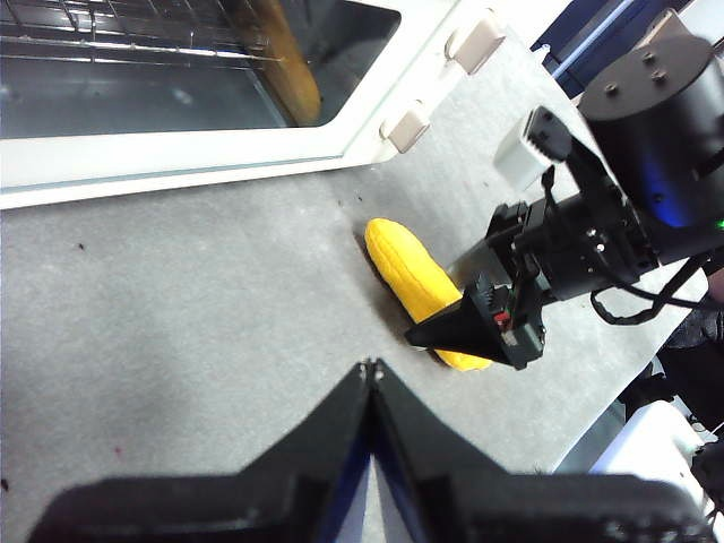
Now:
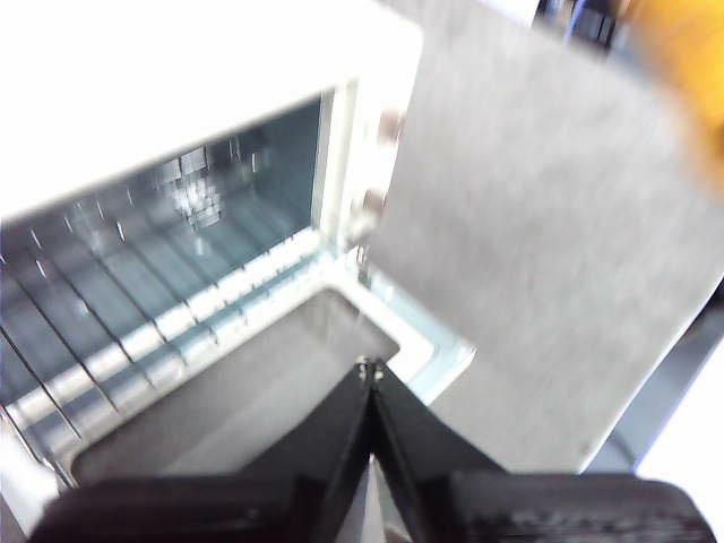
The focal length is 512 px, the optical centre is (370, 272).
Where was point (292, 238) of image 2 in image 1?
[309, 130]
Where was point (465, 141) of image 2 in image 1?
[471, 132]
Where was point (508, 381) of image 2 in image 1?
[477, 382]
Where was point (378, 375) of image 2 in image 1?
on the gripper
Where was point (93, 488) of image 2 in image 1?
on the gripper
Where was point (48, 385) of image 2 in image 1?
out of view
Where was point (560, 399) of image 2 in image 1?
[522, 417]
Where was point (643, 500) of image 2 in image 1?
on the gripper
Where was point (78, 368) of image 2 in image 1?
out of view
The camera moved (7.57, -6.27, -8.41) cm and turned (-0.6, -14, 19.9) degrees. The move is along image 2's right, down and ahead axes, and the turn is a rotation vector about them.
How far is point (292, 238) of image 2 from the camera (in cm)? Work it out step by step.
Match in image 1: (309, 130)
Lens distortion: small
Without the rotation = (309, 130) rotated by (0.6, 14, -19.9) degrees = (387, 133)
Parallax in y = 133 - 238 = -105 px
Pixels from centre = 133 - 272 = -139 px
Depth = (focal length * move down - pixels from centre * move ahead) / parallax = (512 * (-6.27) - (-139) * (-8.41)) / (-105) = (-3210.24 - 1168.99) / (-105) = -4379.23 / (-105) = 41.7 cm
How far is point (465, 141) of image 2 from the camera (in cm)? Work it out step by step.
Match in image 1: (471, 132)
Lens distortion: small
Without the rotation = (471, 132) rotated by (0.6, 14, -19.9) degrees = (547, 66)
Parallax in x = 547 - 465 = 82 px
Pixels from centre = 547 - 370 = 177 px
Depth = (focal length * move right - pixels from centre * move ahead) / parallax = (512 * 7.57 - 177 * (-8.41)) / 82 = (3875.84 - (-1488.57)) / 82 = 5364.41 / 82 = 65.4 cm
